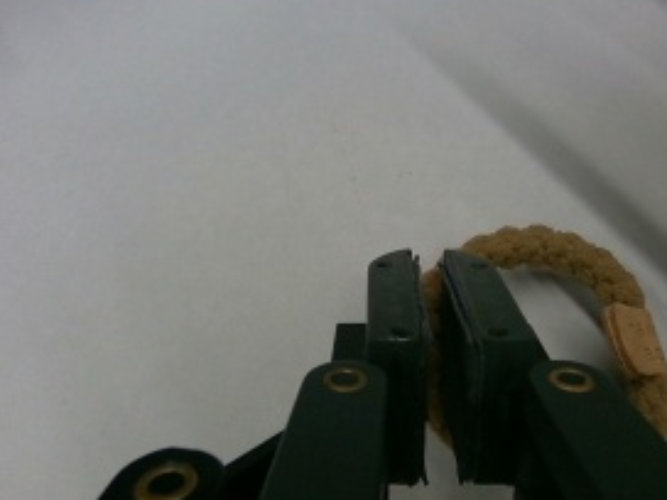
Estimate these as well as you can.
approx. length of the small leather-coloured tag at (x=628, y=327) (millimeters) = 12
